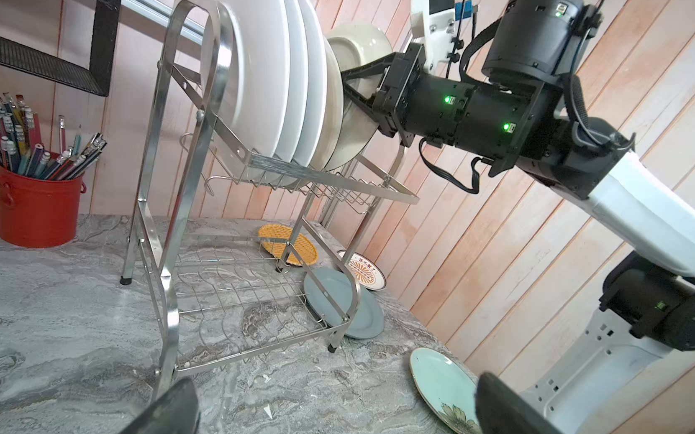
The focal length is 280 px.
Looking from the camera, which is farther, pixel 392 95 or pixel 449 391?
pixel 449 391

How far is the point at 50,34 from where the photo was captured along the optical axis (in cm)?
41.7

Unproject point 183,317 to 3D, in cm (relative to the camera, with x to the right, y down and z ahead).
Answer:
(-27.3, 15.7, 44.9)

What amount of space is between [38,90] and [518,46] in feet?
2.174

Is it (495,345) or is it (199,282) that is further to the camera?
(495,345)

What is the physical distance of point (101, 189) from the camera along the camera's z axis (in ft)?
1.811

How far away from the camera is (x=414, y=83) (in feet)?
0.965

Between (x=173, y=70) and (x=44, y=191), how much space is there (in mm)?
267

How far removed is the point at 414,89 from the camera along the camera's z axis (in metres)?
0.297

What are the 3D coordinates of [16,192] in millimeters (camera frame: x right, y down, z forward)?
(-466, -33, 377)

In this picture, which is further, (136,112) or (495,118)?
(136,112)

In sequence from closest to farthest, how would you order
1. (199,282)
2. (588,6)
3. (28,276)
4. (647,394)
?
(588,6) → (28,276) → (199,282) → (647,394)

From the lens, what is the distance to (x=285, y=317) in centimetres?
56.8

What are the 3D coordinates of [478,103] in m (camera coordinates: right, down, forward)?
(0.122, -0.100, 0.276)

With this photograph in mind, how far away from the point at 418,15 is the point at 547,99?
15.6 centimetres

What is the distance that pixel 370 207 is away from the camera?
51.1 cm

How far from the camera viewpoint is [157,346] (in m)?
0.389

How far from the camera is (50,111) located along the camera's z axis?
0.452 meters

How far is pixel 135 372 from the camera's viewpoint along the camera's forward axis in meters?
0.348

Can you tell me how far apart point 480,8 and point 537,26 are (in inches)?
29.62

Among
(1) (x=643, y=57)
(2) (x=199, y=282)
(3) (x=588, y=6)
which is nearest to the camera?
(3) (x=588, y=6)

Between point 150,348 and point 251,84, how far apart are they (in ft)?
1.216

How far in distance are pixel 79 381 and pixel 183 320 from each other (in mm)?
143
